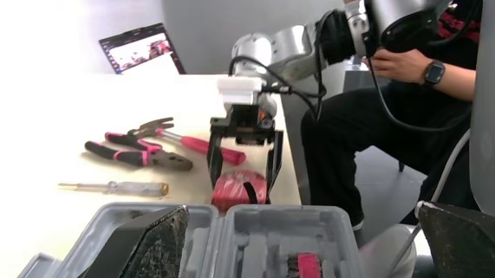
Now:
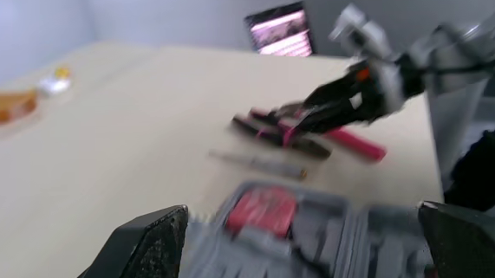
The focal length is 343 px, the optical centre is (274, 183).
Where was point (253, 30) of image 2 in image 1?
[113, 53]
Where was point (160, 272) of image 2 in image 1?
on the gripper
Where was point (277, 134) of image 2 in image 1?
[136, 152]
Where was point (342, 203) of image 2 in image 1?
[209, 211]
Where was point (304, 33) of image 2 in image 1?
[168, 55]
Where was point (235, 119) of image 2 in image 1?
[87, 146]
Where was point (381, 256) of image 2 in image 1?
[245, 255]
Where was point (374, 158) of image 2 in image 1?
[234, 164]
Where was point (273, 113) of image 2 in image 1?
[132, 132]
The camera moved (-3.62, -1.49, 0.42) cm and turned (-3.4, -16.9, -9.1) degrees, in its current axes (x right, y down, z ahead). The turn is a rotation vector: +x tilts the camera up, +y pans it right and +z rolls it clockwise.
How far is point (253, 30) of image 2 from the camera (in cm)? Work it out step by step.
In image 1: (113, 53)
Lens distortion: small
With the camera's turn undone = (113, 53) rotated by (3.4, 16.9, 9.1) degrees = (244, 25)
Disparity in x = 244 - 253 = -9 px, too small to triangulate
Estimated depth ≈ 90.0 cm
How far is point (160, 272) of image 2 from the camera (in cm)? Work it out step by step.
In image 1: it moves with the camera, so can't triangulate
Estimated depth ≈ 7.8 cm
